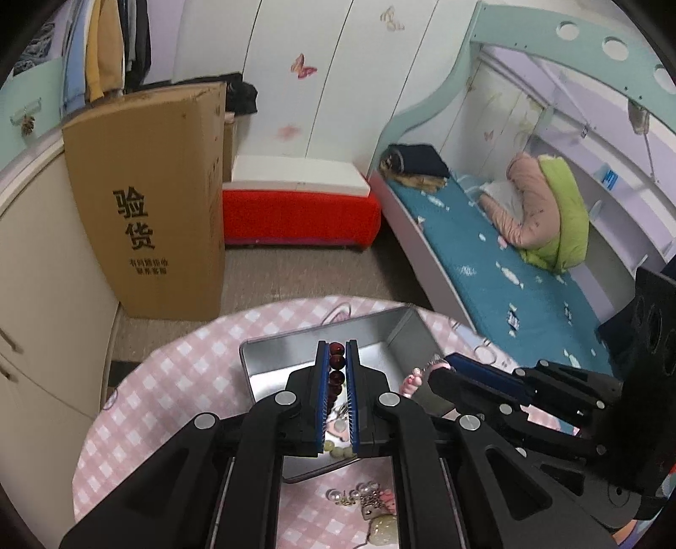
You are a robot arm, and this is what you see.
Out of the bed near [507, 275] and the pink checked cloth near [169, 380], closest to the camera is the pink checked cloth.
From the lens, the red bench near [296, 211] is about 1.137 meters away.
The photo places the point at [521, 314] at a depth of 0.816 meters.
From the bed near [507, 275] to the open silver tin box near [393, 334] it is 0.993 meters.
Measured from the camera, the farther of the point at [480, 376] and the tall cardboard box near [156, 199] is the tall cardboard box near [156, 199].
